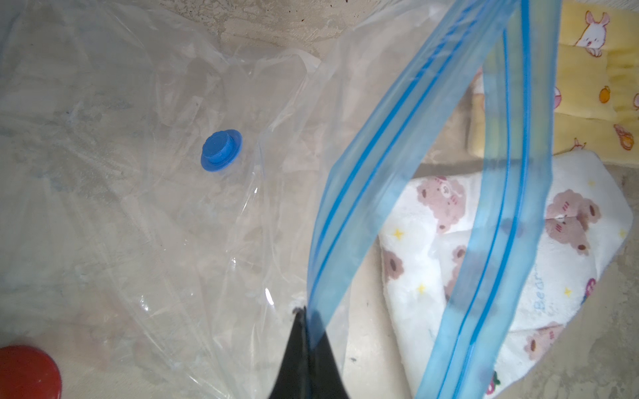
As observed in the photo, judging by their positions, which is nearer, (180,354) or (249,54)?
(180,354)

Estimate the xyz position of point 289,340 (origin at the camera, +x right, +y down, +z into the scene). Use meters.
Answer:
(-0.008, 0.047, 0.076)

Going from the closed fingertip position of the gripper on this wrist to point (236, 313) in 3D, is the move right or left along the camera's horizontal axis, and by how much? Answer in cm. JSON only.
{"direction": "left", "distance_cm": 8.8}

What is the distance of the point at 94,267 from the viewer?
0.242 metres

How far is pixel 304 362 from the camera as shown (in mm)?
68

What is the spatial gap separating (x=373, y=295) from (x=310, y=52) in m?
0.321

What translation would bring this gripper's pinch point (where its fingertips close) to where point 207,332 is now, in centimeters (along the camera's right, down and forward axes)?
(-11.9, 9.6, 15.9)

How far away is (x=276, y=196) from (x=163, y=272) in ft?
0.492

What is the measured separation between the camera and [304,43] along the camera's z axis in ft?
1.026

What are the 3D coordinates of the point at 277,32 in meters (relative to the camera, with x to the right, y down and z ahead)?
(-0.048, -0.210, 0.308)

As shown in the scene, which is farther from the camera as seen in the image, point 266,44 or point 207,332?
point 266,44

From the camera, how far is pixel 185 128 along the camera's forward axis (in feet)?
0.900

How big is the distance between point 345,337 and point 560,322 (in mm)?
288

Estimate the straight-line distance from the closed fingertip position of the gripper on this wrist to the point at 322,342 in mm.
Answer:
21

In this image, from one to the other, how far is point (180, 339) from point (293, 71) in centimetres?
33.7

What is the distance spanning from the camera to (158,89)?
27.4 cm

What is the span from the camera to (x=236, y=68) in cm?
29.3

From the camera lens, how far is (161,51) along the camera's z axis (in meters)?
0.280

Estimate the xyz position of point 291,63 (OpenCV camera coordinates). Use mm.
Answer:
(-29, -169, 306)

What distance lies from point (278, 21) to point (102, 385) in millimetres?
454

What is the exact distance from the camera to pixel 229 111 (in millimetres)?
285

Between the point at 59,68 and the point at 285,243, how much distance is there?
1.073 feet

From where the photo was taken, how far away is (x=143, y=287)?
0.248m

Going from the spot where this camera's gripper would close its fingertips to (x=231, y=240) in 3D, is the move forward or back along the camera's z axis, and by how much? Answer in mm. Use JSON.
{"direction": "forward", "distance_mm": 174}
